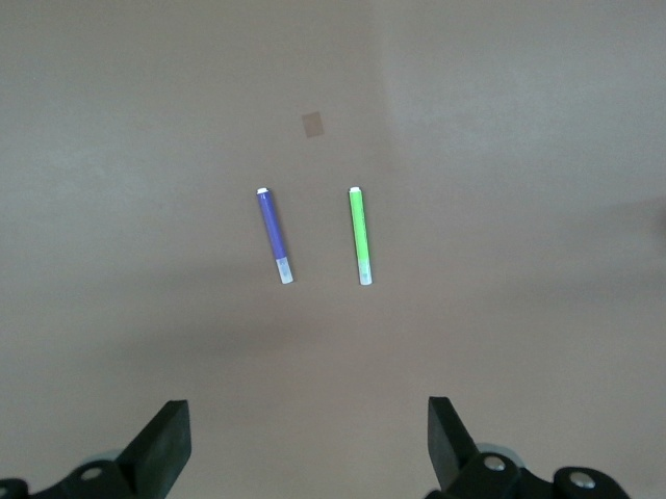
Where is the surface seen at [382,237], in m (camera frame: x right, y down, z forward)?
(0.063, -0.022, 0.550)

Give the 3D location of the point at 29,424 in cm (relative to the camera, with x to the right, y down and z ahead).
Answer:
(-46.8, 26.1, 61.0)

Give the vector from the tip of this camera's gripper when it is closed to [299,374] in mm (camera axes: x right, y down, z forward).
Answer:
(-44, 113, 421)

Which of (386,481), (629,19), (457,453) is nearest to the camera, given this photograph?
(457,453)

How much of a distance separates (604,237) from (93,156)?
27.55 inches

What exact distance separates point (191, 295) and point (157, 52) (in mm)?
326

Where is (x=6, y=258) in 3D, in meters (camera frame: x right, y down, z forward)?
(-0.468, 0.006, 0.568)

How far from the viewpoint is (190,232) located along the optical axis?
0.56m

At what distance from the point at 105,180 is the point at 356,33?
0.39 m

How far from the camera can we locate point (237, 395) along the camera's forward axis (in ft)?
1.95

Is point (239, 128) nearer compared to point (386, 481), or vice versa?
point (239, 128)

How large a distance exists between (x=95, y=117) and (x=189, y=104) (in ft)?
0.43

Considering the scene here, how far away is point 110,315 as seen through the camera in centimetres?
57.8

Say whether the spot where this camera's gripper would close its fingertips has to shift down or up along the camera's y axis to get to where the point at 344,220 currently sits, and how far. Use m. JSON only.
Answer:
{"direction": "up", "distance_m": 0.107}

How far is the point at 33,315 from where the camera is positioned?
0.58 metres

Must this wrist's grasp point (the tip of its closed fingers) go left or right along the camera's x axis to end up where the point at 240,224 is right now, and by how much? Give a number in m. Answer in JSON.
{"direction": "left", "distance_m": 0.120}

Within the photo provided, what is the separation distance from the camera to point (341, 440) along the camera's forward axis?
601 millimetres

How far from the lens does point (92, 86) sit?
0.53 metres

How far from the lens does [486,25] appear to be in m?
0.50

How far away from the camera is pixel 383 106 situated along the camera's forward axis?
52.1 cm

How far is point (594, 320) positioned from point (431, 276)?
23.9 centimetres

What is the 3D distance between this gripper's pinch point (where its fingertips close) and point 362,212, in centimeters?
39.5

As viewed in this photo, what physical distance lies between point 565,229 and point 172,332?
56.7 centimetres

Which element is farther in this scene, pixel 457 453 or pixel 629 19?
pixel 629 19

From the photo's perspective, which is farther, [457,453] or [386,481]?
[386,481]

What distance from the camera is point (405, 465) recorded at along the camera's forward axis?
60.5cm

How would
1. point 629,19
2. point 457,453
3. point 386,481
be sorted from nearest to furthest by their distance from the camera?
point 457,453 → point 629,19 → point 386,481
